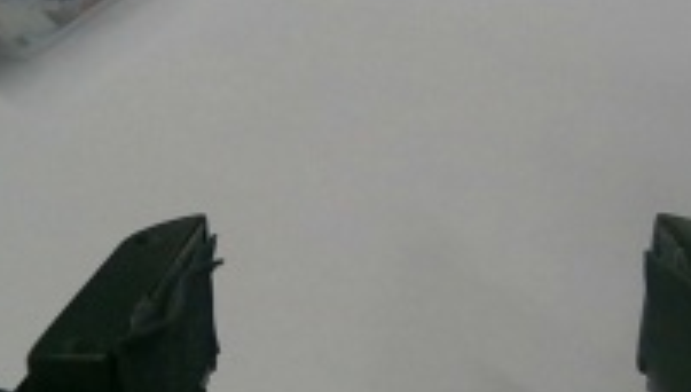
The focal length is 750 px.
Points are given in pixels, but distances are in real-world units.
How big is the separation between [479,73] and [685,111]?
0.194 ft

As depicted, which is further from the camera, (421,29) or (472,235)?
(421,29)

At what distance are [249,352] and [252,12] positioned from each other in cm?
14.1

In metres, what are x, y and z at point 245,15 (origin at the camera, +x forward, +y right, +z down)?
(0.281, -0.037, -0.067)

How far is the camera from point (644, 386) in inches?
5.87

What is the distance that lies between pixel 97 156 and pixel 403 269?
5.14 inches

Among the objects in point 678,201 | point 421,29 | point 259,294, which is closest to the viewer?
point 678,201

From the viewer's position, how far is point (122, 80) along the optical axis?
28.6 centimetres

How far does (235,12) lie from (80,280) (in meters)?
0.12

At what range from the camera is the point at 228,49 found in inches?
10.73

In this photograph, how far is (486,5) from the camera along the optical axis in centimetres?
23.5

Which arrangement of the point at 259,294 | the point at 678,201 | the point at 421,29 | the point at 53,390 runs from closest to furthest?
the point at 53,390
the point at 678,201
the point at 259,294
the point at 421,29

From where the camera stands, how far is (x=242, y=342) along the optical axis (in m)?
0.19

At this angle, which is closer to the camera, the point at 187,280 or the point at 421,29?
the point at 187,280

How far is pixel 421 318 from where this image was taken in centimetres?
17.8

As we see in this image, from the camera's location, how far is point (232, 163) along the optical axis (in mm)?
236

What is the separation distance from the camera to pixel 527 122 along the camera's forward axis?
0.20 metres

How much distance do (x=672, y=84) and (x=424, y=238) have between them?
0.07m

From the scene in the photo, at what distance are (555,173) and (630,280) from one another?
1.42 inches

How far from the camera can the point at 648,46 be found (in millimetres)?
201

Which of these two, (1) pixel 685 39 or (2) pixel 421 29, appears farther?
(2) pixel 421 29

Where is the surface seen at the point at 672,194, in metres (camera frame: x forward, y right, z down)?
(0.173, 0.076, 0.000)

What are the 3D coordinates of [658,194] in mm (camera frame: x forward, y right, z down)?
(174, 74, 0)
